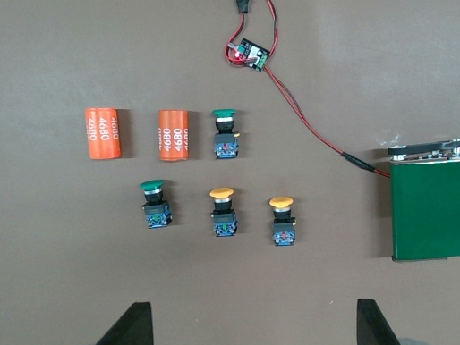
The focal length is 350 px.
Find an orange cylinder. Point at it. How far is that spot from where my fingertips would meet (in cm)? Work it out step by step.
Where the fingertips would meet: pixel (256, 308), depth ≈ 16.4 cm
Orange cylinder: pixel (101, 120), depth ≈ 54.2 cm
Forward = object depth - fingertip depth = 54.2 - 16.4 = 37.8 cm
Right of the fingertips ≈ -26.8 cm
Down from the fingertips ≈ -15.2 cm
Total distance = sqrt(forward^2 + right^2 + down^2) = sqrt(37.8^2 + (-26.8)^2 + (-15.2)^2) = 48.8 cm
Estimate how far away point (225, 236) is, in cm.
58.5
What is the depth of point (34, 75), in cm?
57.4
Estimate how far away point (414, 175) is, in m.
0.51
